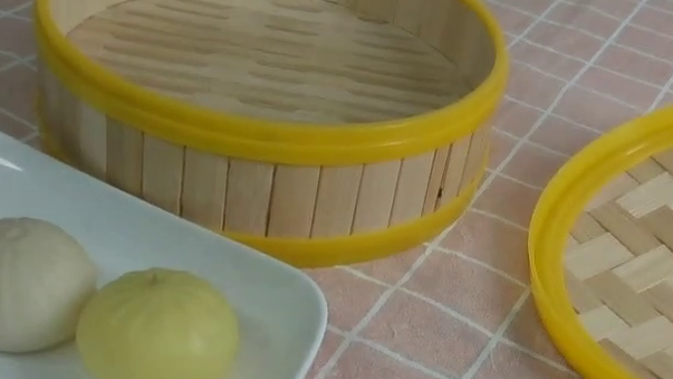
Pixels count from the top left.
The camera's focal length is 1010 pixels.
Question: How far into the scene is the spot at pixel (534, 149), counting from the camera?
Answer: Around 545 millimeters.

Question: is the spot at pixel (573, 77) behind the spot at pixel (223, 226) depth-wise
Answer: Yes.

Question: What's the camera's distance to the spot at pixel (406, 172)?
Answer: Around 429 millimeters.

